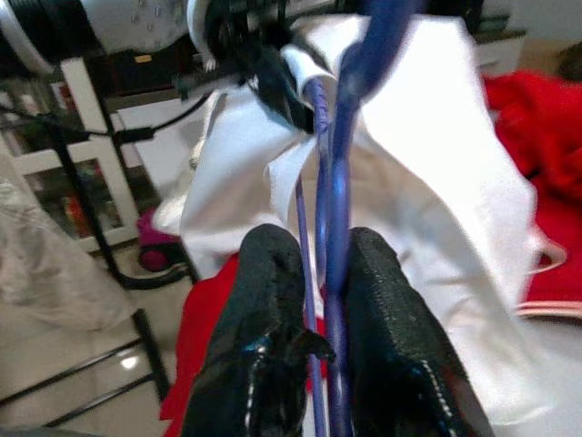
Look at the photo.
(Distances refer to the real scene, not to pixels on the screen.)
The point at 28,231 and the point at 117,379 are 555 millimeters apart.
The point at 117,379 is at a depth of 1002 millimeters.
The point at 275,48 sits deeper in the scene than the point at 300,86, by 30 millimeters.
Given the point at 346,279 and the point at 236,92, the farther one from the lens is the point at 236,92.
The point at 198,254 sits 302 millimeters from the camera.
